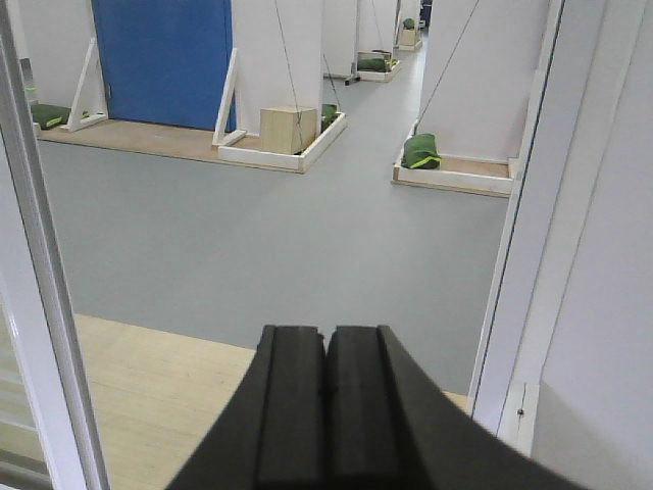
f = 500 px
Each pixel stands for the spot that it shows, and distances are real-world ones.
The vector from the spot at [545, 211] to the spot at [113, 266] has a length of 175.3 centimeters.
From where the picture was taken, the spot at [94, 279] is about 183.0 centimeters away.
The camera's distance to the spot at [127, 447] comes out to 116.7 centimeters.
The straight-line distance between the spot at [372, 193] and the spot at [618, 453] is 214.3 centimeters.
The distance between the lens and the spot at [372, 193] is 268.6 centimeters.
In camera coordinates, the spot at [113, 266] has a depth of 191.4 centimeters.
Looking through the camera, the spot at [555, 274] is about 52.5 centimeters away.
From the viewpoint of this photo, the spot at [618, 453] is 59.2 centimeters away.
